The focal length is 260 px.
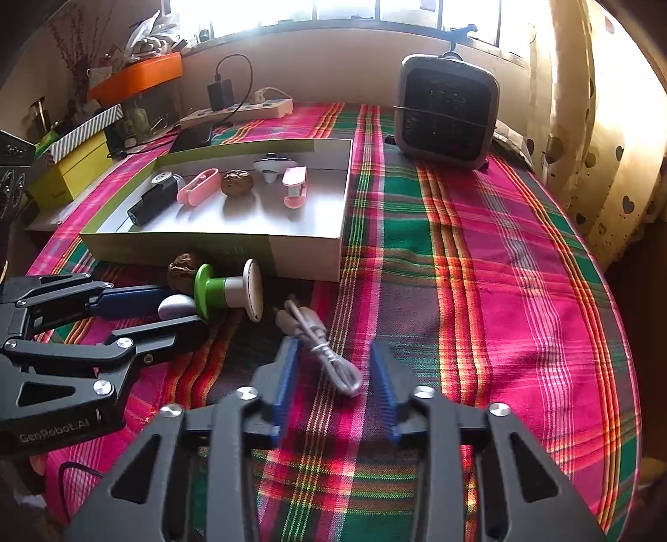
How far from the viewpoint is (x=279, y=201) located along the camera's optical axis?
0.210m

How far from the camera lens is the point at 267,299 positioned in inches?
5.84

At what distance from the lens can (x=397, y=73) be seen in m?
0.415

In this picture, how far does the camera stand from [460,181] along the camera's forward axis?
0.800 feet

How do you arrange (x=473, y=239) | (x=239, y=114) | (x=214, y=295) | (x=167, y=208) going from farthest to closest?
1. (x=239, y=114)
2. (x=167, y=208)
3. (x=473, y=239)
4. (x=214, y=295)

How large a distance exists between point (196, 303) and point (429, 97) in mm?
284

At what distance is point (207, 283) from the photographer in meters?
0.123

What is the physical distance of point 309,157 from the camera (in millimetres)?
234

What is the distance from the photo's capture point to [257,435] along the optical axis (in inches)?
2.50

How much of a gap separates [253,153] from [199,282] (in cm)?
17.8

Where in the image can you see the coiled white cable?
(329, 355)

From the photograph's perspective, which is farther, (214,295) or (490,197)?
(490,197)

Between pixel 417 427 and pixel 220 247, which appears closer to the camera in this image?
pixel 417 427

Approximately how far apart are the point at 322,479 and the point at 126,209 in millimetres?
300

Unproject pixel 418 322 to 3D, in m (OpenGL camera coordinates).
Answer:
(0.049, -0.024, -0.137)

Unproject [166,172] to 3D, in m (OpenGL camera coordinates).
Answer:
(-0.191, 0.124, -0.233)

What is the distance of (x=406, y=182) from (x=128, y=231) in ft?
0.936

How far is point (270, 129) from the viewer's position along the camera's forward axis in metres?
0.345
